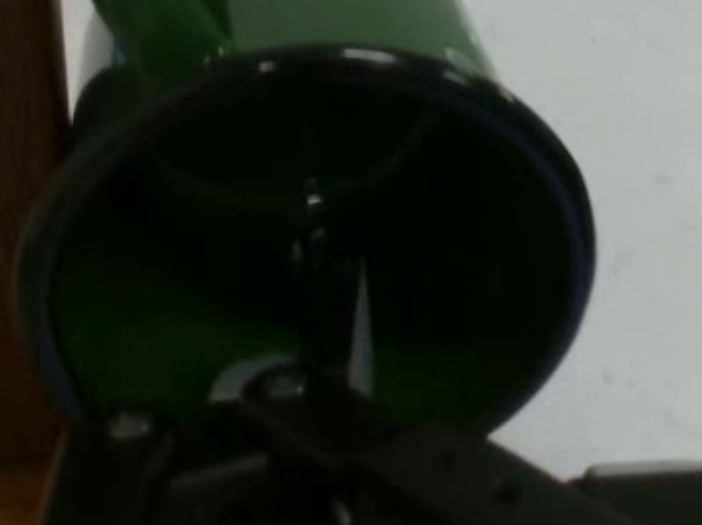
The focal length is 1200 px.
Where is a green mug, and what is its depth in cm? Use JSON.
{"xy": [298, 82], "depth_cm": 16.8}
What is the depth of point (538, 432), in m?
0.300
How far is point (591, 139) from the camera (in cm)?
39.0
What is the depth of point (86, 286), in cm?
21.0
